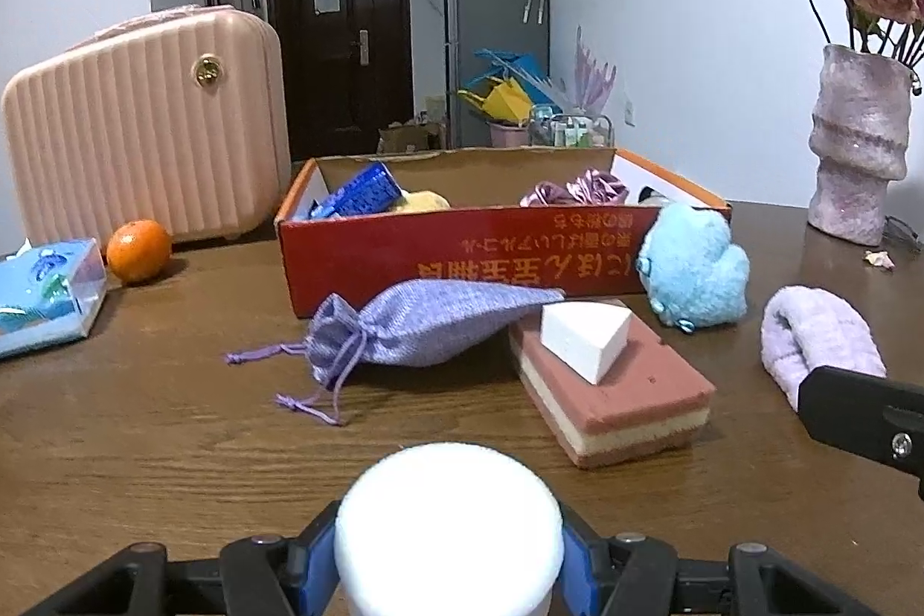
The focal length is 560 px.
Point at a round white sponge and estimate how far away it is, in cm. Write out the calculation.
Position in the image: (447, 549)
Edges: (335, 554), (564, 554)
Size in the image = 564 − 335 = 229 px
Actual size ≈ 5.3 cm
Distance from the camera = focal length × actual size / size in the image = 560 × 5.3 / 229 = 13.0 cm
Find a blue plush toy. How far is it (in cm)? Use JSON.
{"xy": [695, 271], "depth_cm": 33.5}
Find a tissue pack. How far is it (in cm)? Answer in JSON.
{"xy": [25, 301], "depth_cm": 33.2}
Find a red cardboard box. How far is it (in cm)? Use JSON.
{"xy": [454, 252], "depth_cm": 36.3}
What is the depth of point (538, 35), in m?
2.600
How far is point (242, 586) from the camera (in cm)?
8.4
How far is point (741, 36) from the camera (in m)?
0.994
